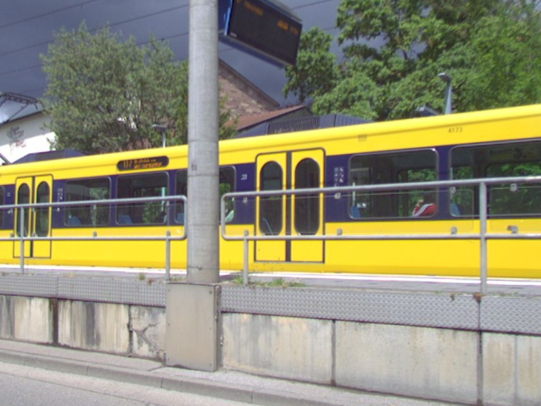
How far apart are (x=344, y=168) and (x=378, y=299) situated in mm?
6381

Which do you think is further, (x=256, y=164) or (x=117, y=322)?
(x=256, y=164)

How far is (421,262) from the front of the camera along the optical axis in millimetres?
11197

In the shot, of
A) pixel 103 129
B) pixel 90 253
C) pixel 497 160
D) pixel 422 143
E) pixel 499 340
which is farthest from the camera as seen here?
pixel 103 129

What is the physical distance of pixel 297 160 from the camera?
12434 mm

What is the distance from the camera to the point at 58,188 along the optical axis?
50.9 ft

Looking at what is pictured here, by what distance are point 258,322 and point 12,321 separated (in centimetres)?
364

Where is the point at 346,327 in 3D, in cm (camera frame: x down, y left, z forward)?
(105, -63, 582)

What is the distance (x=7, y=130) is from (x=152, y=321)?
221 ft

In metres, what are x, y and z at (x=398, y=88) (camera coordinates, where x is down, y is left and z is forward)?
(-3.80, -4.30, 23.75)

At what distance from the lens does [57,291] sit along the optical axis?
7.63 m

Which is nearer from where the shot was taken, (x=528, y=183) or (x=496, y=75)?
(x=528, y=183)

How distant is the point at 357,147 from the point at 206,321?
616 centimetres

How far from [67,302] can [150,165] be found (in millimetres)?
6915

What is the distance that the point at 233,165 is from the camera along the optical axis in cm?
1311

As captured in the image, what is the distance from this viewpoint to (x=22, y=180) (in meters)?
16.2

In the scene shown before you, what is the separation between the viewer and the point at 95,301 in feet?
24.0

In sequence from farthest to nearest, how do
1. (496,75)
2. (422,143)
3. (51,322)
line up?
1. (496,75)
2. (422,143)
3. (51,322)

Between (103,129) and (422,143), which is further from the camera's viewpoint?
(103,129)

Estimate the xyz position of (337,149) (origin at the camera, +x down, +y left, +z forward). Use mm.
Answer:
(-928, -1142, 12053)

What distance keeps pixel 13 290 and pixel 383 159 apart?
8.33 metres

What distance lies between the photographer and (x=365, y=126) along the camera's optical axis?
38.9 feet

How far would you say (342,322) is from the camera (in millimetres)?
5866
